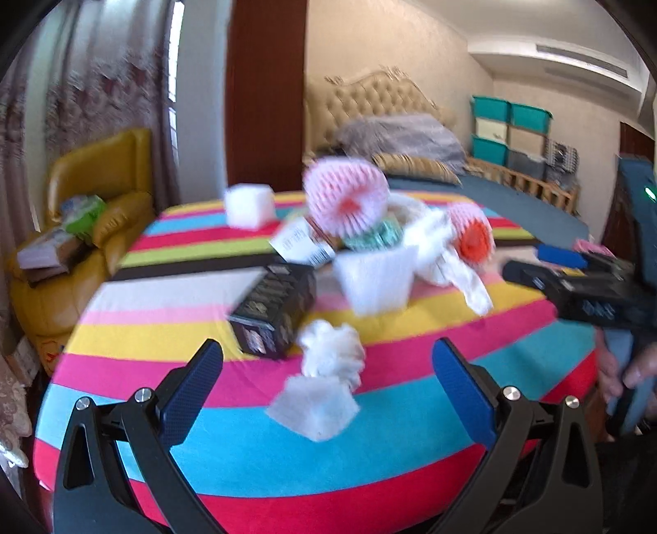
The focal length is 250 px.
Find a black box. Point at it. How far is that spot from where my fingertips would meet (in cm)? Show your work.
Where the fingertips would meet: pixel (327, 335), depth ~ 13.1 cm
Black box: pixel (275, 312), depth ~ 18.9 cm
Forward = object depth - fingertip depth = 18.9 - 13.1 = 5.8 cm
Right of the fingertips ~ -4.0 cm
Down from the fingertips ~ -0.2 cm
Total distance = sqrt(forward**2 + right**2 + down**2) = sqrt(5.8**2 + (-4.0)**2 + (-0.2)**2) = 7.0 cm
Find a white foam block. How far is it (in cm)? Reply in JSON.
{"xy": [314, 407], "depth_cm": 12.8}
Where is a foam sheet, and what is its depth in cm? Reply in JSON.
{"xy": [374, 279], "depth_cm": 22.3}
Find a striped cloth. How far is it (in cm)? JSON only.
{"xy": [246, 464], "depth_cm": 11.1}
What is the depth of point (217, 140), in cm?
125.9
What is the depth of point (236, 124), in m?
0.647
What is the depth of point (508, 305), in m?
0.232
